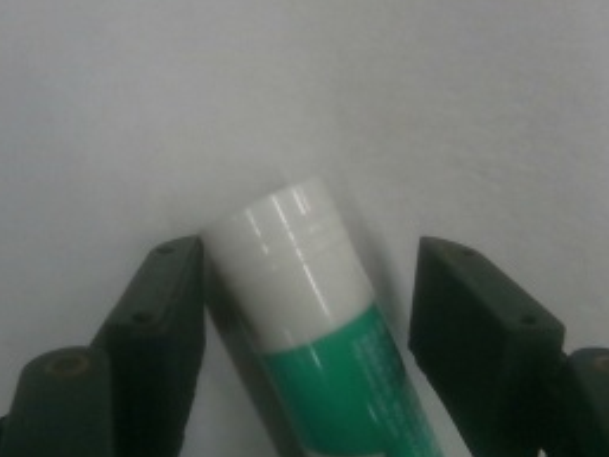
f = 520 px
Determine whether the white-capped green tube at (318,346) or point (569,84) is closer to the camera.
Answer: the white-capped green tube at (318,346)
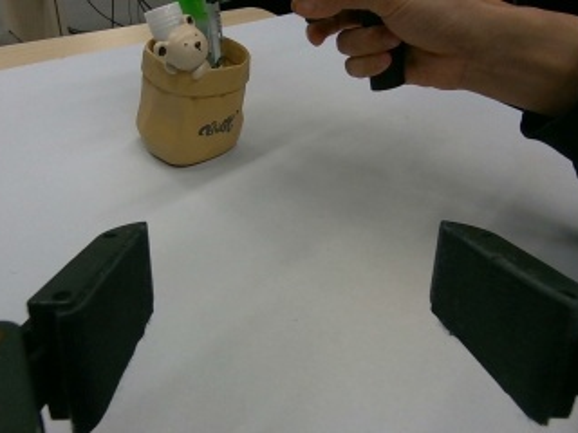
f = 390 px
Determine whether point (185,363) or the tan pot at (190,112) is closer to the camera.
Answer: point (185,363)
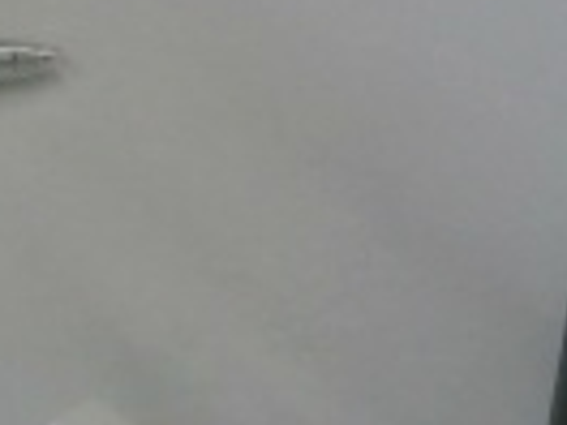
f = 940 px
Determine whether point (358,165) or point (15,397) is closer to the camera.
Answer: point (15,397)
